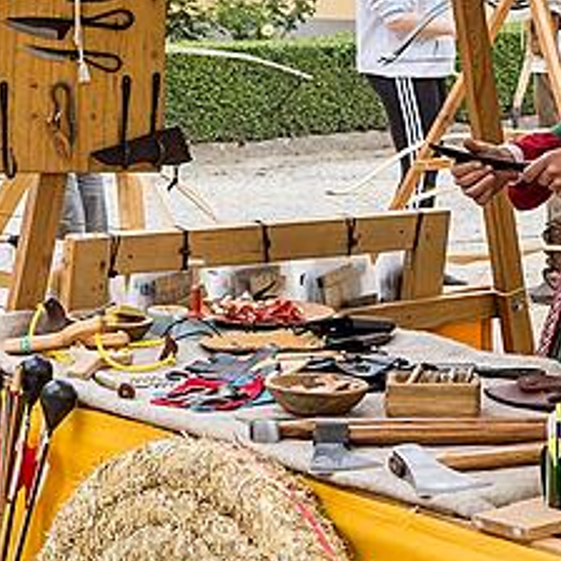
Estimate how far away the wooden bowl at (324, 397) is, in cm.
301.2
